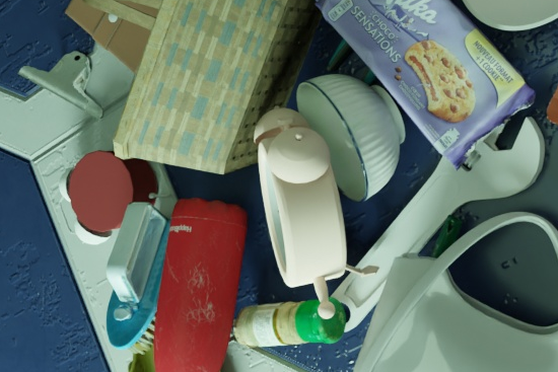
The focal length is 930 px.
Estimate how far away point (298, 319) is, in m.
0.852
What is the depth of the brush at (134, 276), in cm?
90.3
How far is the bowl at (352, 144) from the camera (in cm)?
82.6
